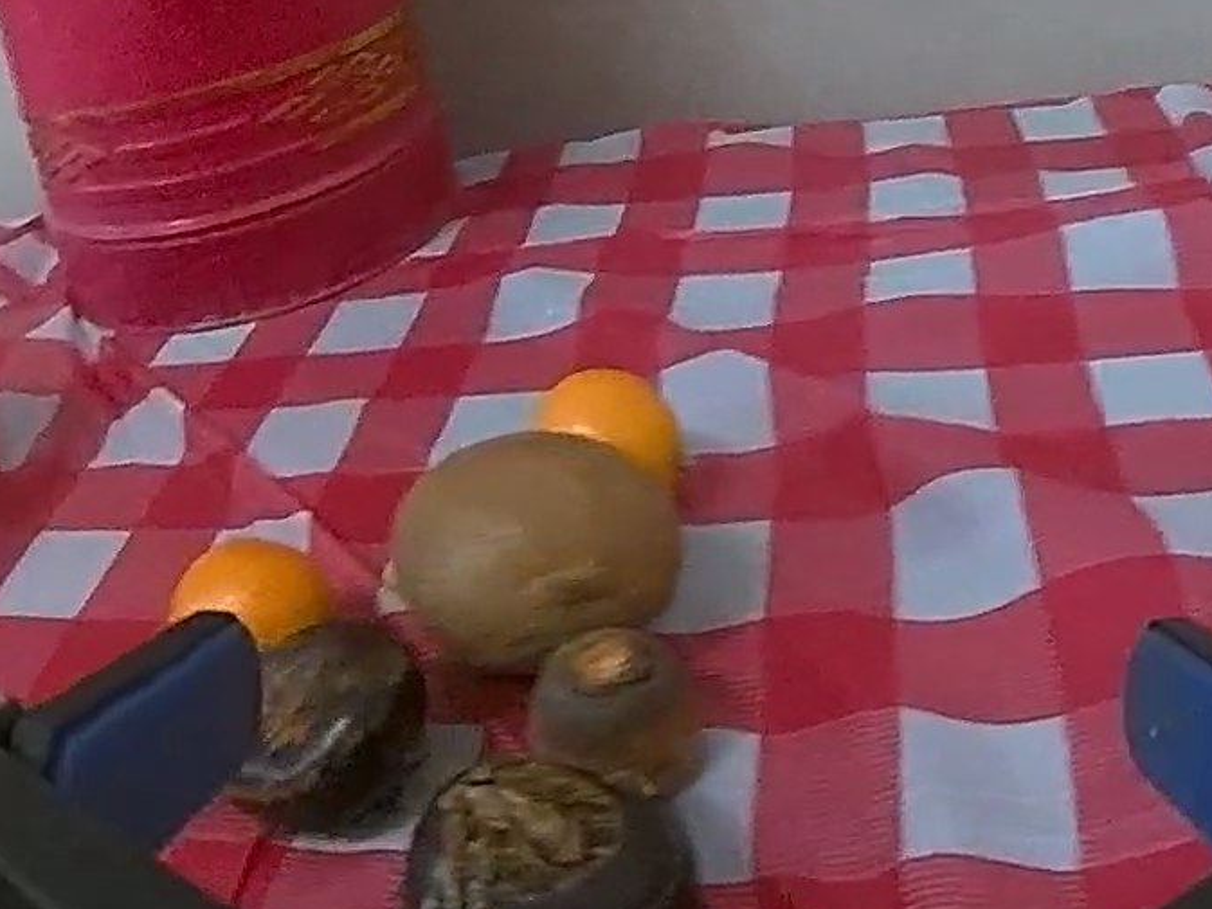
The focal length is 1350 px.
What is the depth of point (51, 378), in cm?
40.0
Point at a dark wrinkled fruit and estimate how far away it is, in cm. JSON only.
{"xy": [546, 872], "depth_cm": 18.6}
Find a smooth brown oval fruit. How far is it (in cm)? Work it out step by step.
Position in the image: (535, 539)
Opposite edges: (402, 595), (666, 493)
Apparent size = sqrt((666 - 402)^2 + (595 - 493)^2) = 283 px
True size ≈ 5.4 cm
Depth = focal length * true size / apparent size = 1350 * 5.4 / 283 = 25.8 cm
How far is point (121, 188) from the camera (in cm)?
41.3
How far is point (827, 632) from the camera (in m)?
0.261
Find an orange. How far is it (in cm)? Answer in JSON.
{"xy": [256, 580], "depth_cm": 25.5}
